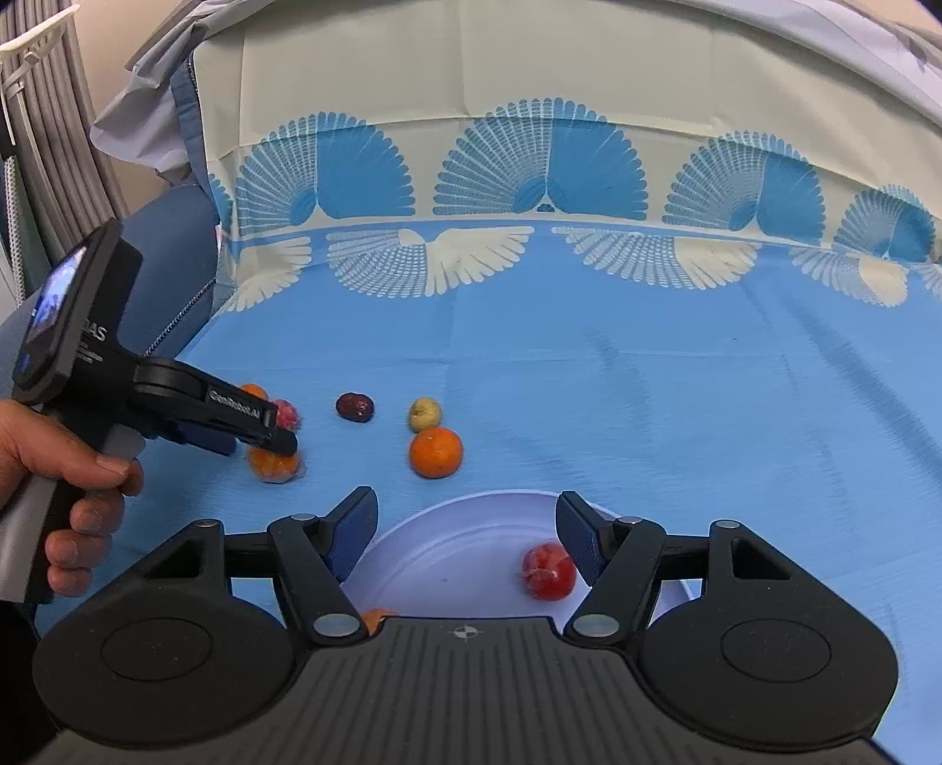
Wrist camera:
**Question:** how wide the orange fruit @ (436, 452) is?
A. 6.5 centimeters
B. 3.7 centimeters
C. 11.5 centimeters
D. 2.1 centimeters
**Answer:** B

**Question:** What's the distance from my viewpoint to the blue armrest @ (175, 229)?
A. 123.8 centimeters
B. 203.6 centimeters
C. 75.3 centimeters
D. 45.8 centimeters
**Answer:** D

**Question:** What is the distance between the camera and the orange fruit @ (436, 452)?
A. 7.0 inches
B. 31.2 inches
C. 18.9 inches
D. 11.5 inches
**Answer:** D

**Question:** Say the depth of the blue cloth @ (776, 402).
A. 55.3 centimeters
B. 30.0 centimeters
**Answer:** B

